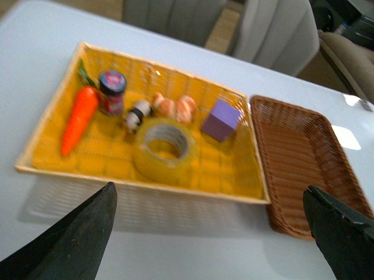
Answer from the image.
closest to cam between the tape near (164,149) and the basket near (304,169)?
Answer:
tape
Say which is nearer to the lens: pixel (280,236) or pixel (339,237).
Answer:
pixel (339,237)
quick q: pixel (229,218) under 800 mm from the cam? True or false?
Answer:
True.
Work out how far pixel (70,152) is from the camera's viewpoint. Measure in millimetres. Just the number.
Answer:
386
